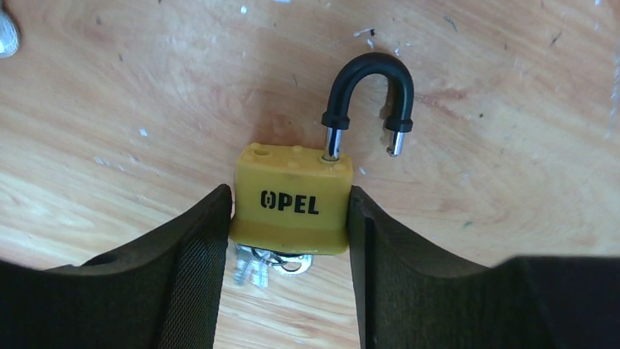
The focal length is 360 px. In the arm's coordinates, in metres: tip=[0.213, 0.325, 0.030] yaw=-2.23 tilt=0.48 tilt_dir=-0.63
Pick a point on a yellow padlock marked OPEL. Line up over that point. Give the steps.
Yellow padlock marked OPEL: pixel (291, 204)
Where the gripper would land: (291, 194)
Gap right in the picture ≈ 0.001 m
Gap up in the picture ≈ 0.005 m (as if seen from straight overhead; perspective puts the point's pixel below the landing spot)
Picture right, in the arm's axes = (cos(yaw), sin(yaw)) = (cos(-2.23), sin(-2.23)) = (-0.612, -0.790)
Picture up, in the arm's axes = (-sin(yaw), cos(yaw)) = (0.790, -0.612)
Move = gap right × picture right + gap up × picture up = 0.001 × (-0.612, -0.790) + 0.005 × (0.790, -0.612) = (0.003, -0.004) m
Goal = tip + move = (0.213, 0.325) + (0.003, -0.004) = (0.216, 0.321) m
Length of the move = √(0.003² + (-0.004)²) = 0.005 m
Lined up before moving (within 0.02 m)? 0.005 < 0.02, so yes
